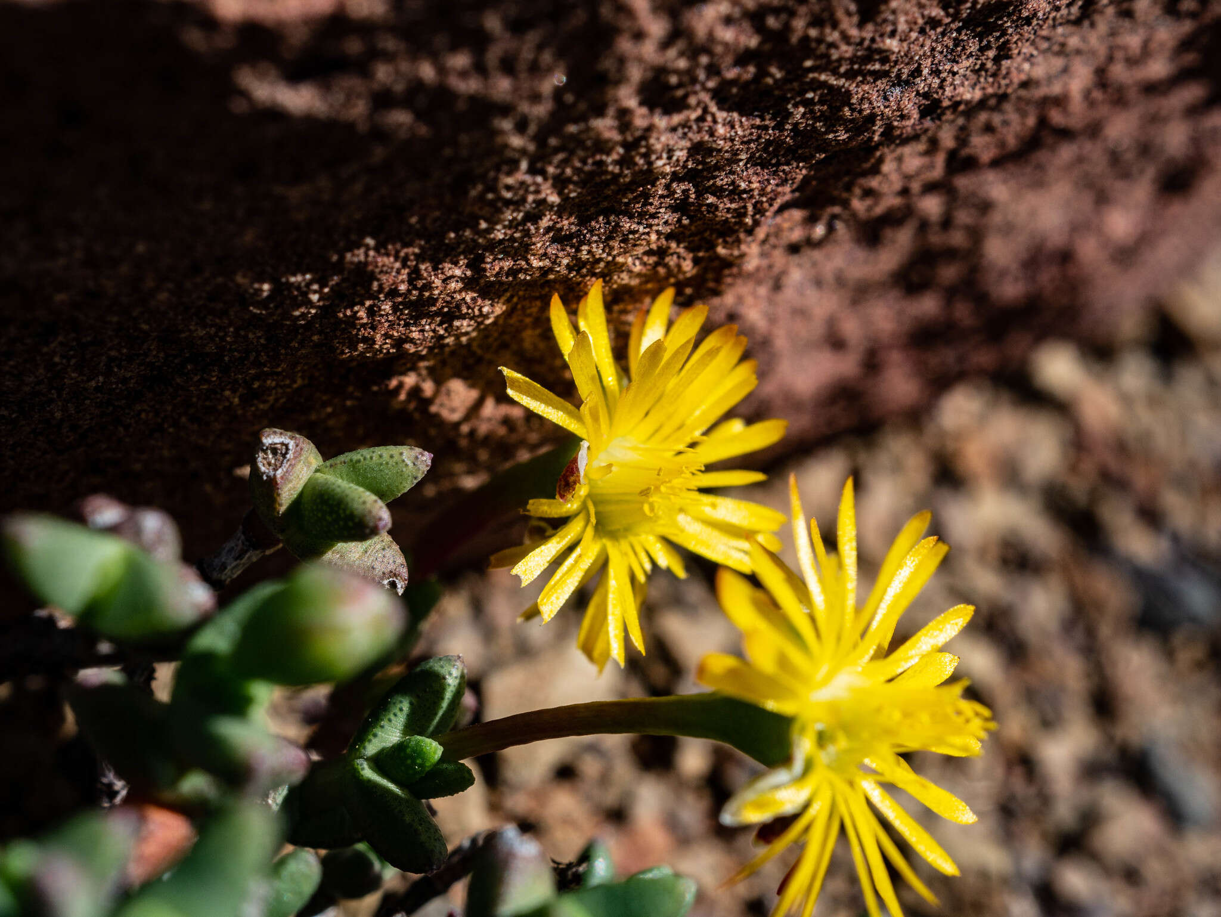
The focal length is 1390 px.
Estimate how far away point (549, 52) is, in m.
0.08
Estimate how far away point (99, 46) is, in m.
0.07
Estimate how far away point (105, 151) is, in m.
0.07
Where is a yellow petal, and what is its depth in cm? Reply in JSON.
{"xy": [848, 550], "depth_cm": 9.2}
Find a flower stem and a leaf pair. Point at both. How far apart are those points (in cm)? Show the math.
Flower stem: pixel (634, 721), depth: about 8.8 cm
Leaf pair: pixel (389, 775), depth: about 8.8 cm
Gap in the image plane: about 1.6 cm
Depth gap = 8.8 - 8.8 = 0.0 cm
Total distance = sqrt(gap in the image plane^2 + depth gap^2) = sqrt(1.6^2 + 0.0^2) = 1.6 cm
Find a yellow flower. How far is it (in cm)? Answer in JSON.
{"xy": [642, 464], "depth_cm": 9.7}
